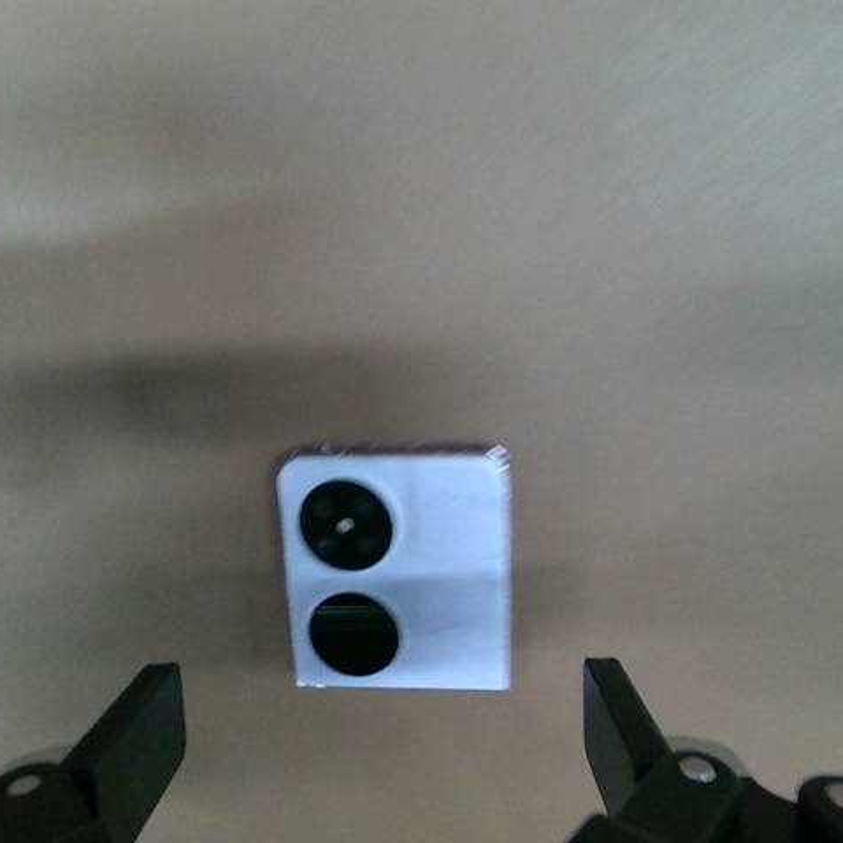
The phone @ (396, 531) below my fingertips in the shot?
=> no
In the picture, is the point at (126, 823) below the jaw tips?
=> yes
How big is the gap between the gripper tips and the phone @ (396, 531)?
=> 6cm
